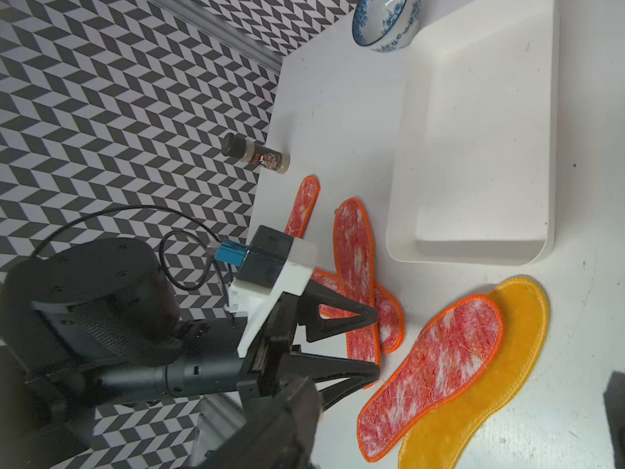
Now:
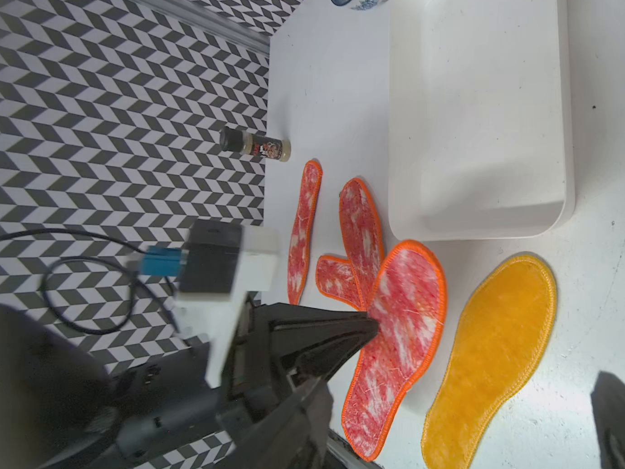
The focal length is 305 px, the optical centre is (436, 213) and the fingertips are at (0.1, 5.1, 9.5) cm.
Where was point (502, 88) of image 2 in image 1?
[499, 139]
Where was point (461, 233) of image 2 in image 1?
[450, 259]
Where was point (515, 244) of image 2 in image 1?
[498, 273]
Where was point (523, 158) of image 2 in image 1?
[512, 200]
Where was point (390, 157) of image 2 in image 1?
[392, 184]
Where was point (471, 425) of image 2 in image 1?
[453, 437]
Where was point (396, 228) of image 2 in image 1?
[390, 249]
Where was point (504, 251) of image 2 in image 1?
[489, 278]
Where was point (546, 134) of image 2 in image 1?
[533, 182]
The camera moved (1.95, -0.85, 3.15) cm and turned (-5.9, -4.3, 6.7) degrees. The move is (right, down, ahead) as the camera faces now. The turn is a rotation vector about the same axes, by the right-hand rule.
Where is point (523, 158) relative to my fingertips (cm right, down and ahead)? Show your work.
Match in image 1: (512, 200)
Lens distortion: small
Corrected for the turn = (512, 200) rotated by (5.9, 4.3, -6.7) degrees = (534, 157)
Parallax in x = 534 - 523 = 11 px
Pixels from centre = 534 - 436 = 98 px
Depth = (focal length * move right - pixels from centre * move ahead) / parallax = (305 * 1.95 - 98 * 3.15) / 11 = (594.75 - 308.7) / 11 = 286.05 / 11 = 26.0 cm
Right of the camera ≈ 7.3 cm
Down from the camera ≈ -4.3 cm
From the fingertips = (right, down, depth) - fingertips = (7.3, -4.3, 26.0) - (0.1, 5.1, 9.5) = (7.2, -9.4, 16.5) cm
Between the fingers? no
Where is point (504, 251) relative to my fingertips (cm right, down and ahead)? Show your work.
Match in image 1: (489, 278)
Lens distortion: small
Corrected for the turn = (489, 278) rotated by (5.9, 4.3, -6.7) degrees = (517, 239)
Parallax in x = 517 - 504 = 13 px
Pixels from centre = 517 - 436 = 81 px
Depth = (focal length * move right - pixels from centre * move ahead) / parallax = (305 * 1.95 - 81 * 3.15) / 13 = (594.75 - 255.15) / 13 = 339.6 / 13 = 26.1 cm
Right of the camera ≈ 5.7 cm
Down from the camera ≈ 3.1 cm
From the fingertips = (right, down, depth) - fingertips = (5.7, 3.1, 26.1) - (0.1, 5.1, 9.5) = (5.6, -2.0, 16.6) cm
Between the fingers? no
